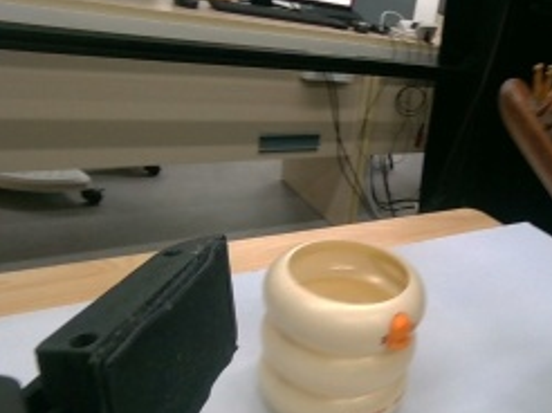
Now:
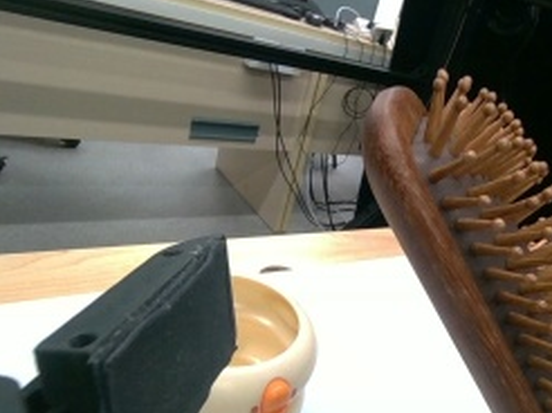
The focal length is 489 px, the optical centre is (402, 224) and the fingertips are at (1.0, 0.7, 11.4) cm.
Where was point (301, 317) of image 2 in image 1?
[409, 270]
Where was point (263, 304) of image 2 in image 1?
[370, 263]
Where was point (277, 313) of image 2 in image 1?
[383, 270]
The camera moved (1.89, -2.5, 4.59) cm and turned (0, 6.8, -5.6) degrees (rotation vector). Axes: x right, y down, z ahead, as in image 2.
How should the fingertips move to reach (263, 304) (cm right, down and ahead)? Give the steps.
In image 1: (370, 263)
Lens distortion: small
Corrected for the turn = (370, 263) rotated by (0, -6.8, 5.6) degrees = (307, 257)
Parallax in y = 257 − 304 = -47 px
Pixels from centre = 257 − 224 = 33 px
Depth = (focal length × move down − pixels from centre × move ahead) / parallax = (489 × (-2.5) − 33 × 4.59) / (-47) = (-1222.5 − 151.47) / (-47) = -1373.97 / (-47) = 29.2 cm
Right of the camera = (x − centre x) × depth / focal length = (263 − 402) × 29.2 / 489 = -8.3 cm
Down from the camera = (y − centre y) × depth / focal length = (304 − 224) × 29.2 / 489 = 4.8 cm
From the fingertips = (right, down, depth) − fingertips = (-8.3, 4.8, 29.2) − (1.0, 0.7, 11.4) = (-9.3, 4.1, 17.8) cm
Would closing now pinch that exact spot? no
